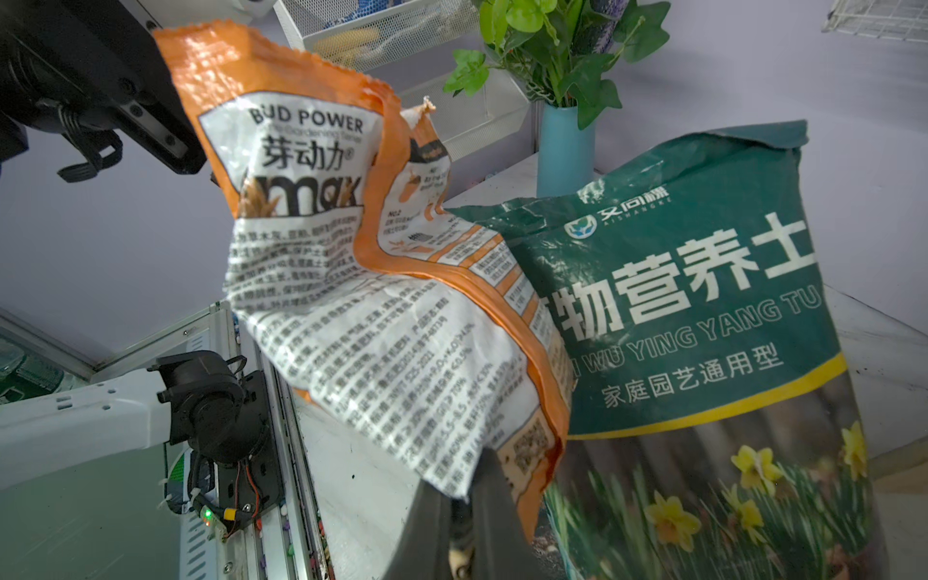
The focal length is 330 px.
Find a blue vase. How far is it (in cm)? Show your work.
Position in the image: (568, 146)
Endpoints: (539, 150), (593, 153)
Size in pixels = √((593 - 539)² + (153 - 150)²) = 54 px
Real size ≈ 8.1 cm
Distance from the camera = focal length × real size / size in pixels = 330 × 8.1 / 54 = 49.5 cm
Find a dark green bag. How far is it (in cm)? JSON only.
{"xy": [713, 468], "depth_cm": 16.8}
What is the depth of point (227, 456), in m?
0.406
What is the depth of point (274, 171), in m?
0.078
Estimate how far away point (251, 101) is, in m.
0.074
